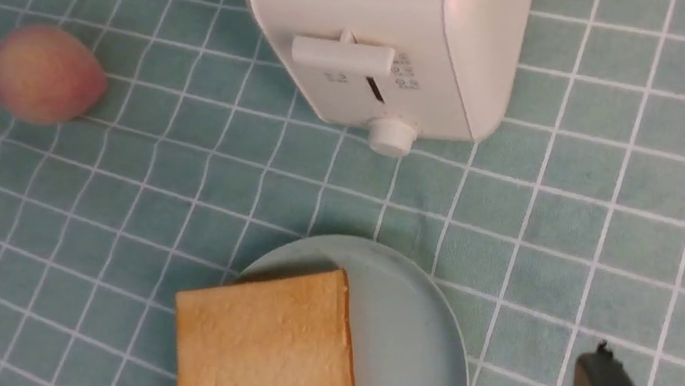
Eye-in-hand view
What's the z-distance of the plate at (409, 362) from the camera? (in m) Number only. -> 0.445
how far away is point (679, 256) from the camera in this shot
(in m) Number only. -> 0.424
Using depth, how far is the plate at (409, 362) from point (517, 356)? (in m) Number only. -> 0.068
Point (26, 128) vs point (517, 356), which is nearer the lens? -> point (517, 356)
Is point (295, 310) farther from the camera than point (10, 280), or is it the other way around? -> point (10, 280)
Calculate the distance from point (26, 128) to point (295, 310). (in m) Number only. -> 0.339
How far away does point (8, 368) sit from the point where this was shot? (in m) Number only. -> 0.548
